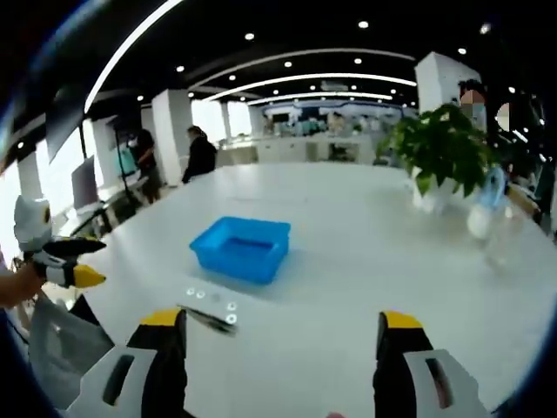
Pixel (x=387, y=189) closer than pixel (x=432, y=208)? no
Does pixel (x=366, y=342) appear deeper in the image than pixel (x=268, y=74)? no
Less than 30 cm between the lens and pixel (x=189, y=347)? yes
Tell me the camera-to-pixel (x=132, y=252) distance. Looks like 37.8 cm.
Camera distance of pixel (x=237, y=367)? Somewhere near 16.7 cm.
